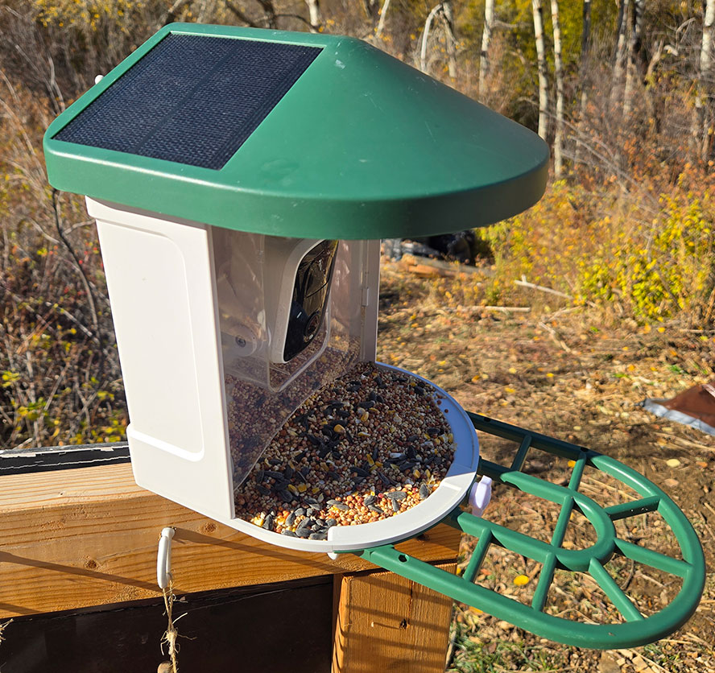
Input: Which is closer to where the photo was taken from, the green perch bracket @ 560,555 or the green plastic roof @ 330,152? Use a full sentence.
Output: Between the green perch bracket @ 560,555 and the green plastic roof @ 330,152, the one closer to the camera is the green plastic roof.
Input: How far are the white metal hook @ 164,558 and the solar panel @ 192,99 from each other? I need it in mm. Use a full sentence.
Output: distance from the white metal hook @ 164,558 to the solar panel @ 192,99 is roughly 207 millimeters
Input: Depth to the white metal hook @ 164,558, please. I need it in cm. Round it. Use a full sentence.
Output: From the viewpoint of this photo, the white metal hook @ 164,558 is 47 centimeters away.
